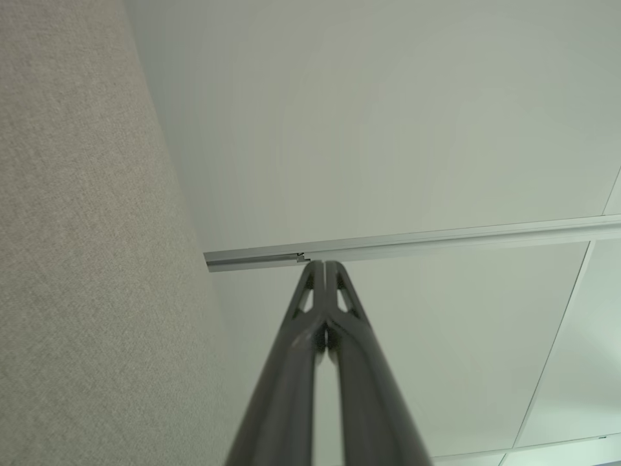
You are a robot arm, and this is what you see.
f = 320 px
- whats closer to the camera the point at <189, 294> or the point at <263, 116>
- the point at <189, 294>
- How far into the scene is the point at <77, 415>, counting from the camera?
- 19.4 centimetres
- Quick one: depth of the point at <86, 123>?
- 22.7 centimetres
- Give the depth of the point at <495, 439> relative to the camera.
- 115.0 centimetres
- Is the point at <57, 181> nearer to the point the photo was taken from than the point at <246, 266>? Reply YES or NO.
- YES
